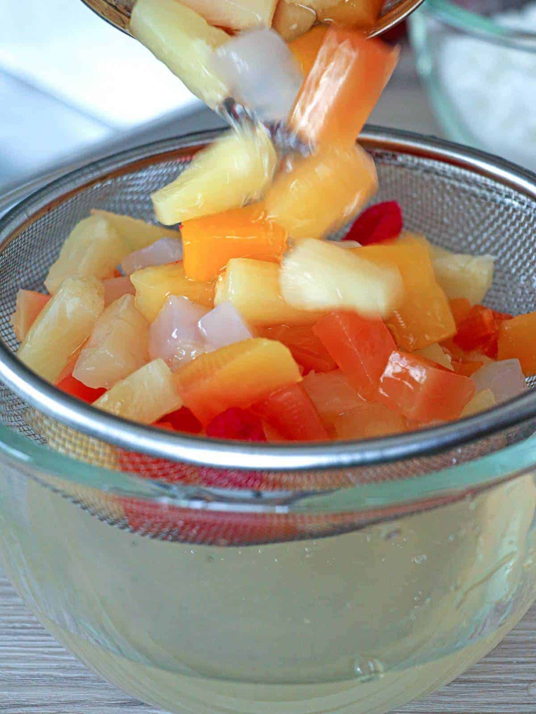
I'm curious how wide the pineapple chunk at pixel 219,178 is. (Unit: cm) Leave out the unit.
1.6

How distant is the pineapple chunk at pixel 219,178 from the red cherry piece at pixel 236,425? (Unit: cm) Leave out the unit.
7.0

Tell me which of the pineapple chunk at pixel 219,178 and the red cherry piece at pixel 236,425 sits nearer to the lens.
red cherry piece

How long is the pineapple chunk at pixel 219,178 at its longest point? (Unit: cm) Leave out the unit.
3.2

